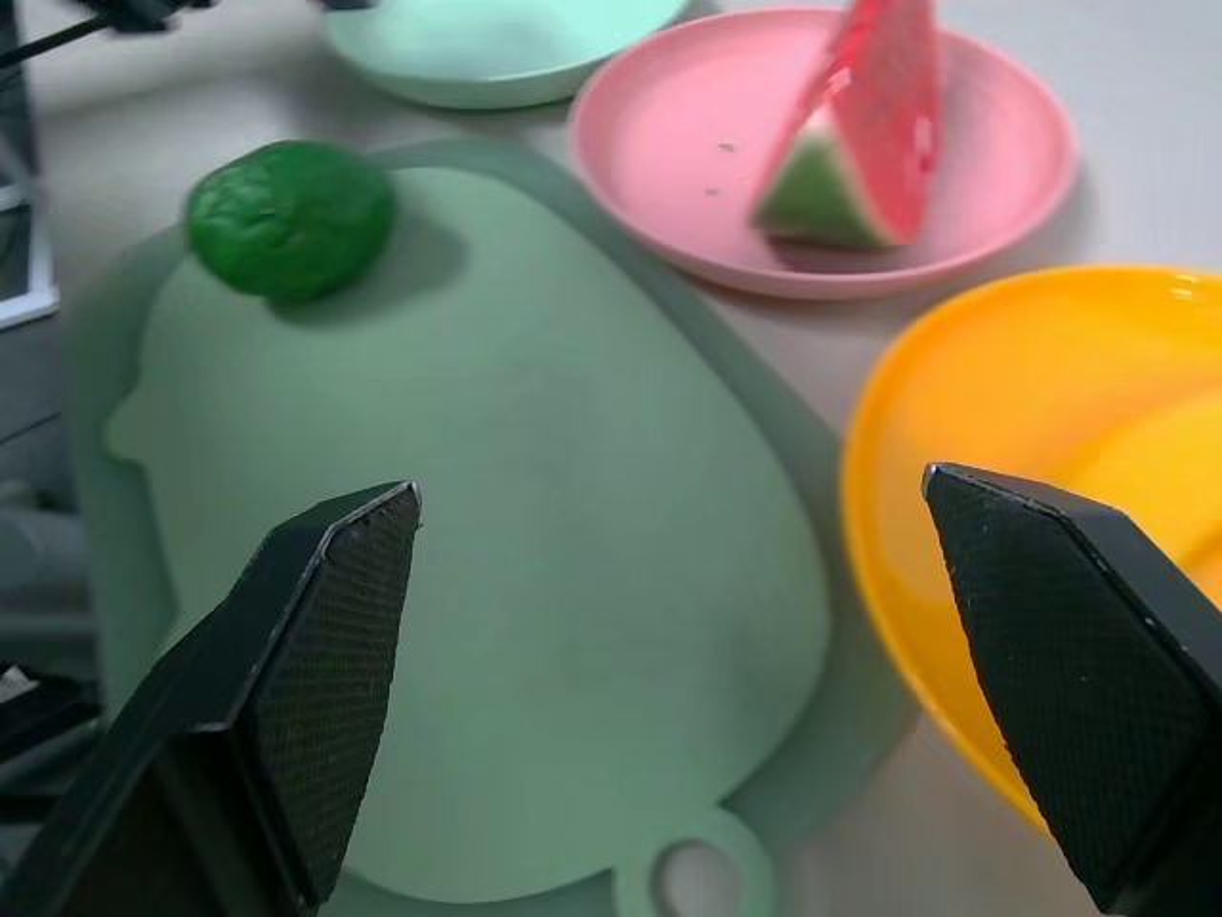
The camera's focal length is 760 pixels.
To sit at the horizontal centre of the frame, the watermelon at column 850, row 167 should move left.
The side of the image the green fruit at column 291, row 220 must move toward to reach the watermelon at column 850, row 167 is the right.
